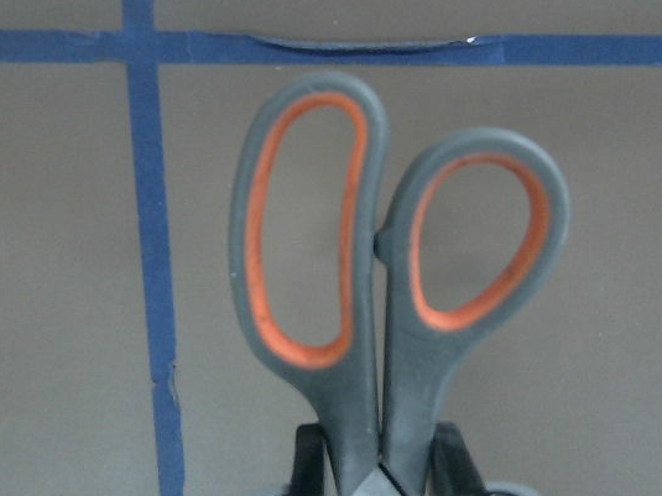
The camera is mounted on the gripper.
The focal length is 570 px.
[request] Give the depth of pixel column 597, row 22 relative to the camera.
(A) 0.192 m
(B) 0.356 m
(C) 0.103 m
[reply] A
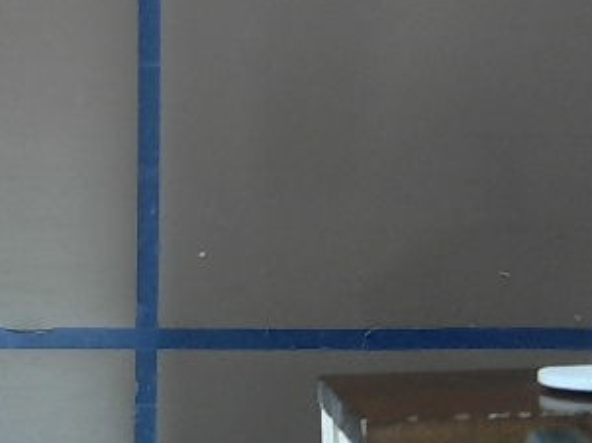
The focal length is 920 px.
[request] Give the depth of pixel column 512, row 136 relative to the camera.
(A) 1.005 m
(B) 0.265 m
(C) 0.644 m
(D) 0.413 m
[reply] D
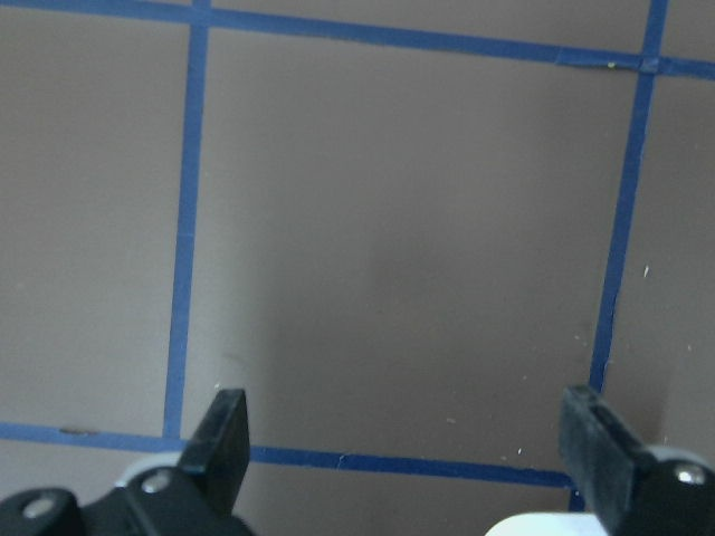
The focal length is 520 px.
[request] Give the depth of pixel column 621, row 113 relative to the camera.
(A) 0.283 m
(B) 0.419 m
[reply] A
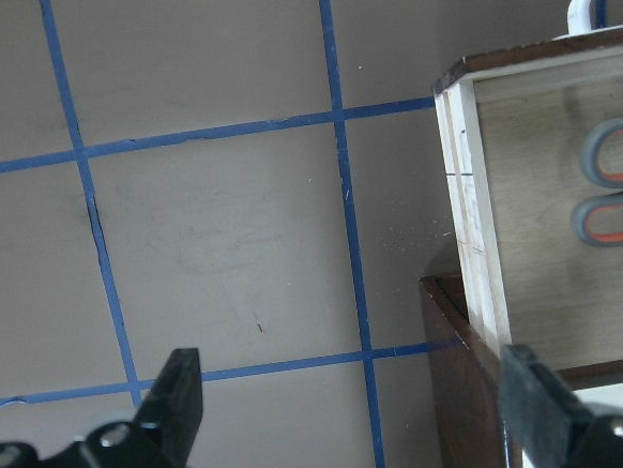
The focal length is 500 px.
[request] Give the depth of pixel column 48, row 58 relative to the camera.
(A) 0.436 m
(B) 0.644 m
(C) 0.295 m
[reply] A
